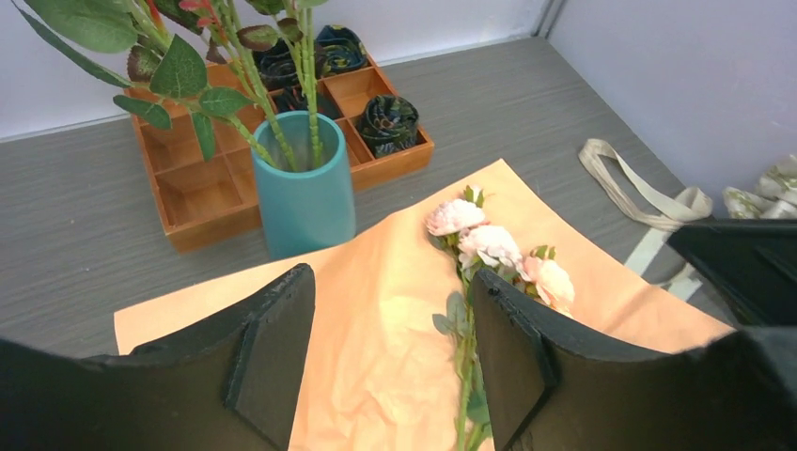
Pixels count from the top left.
To slide the teal vase toward the rose located at (458, 215), which way should I push it, right or left, from the camera's view? right
Always grabbing the leftmost remaining item in view, which of the teal vase or the rose located at (458, 215) gets picked second? the rose
If the camera's far clipping plane were pulled steadily inward, which of the rose located at (458, 215) or the teal vase would get clipped first? the rose
Using a depth slice that isolates whichever of the teal vase and the rose located at (458, 215) is nearer, would the slice exclude the rose located at (458, 215)? yes
